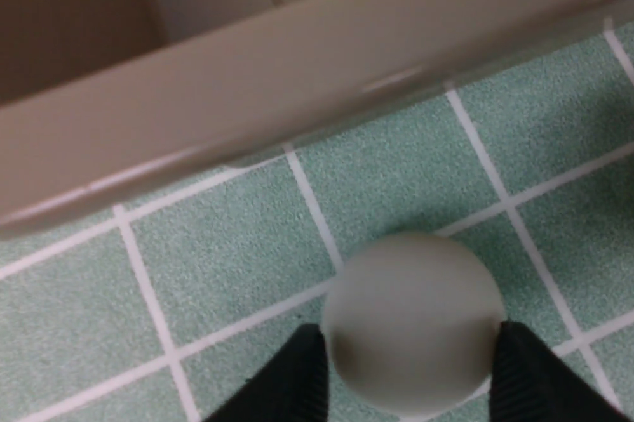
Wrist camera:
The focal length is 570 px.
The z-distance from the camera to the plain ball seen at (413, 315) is 10.9cm.
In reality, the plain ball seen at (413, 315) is 3.5cm wide.
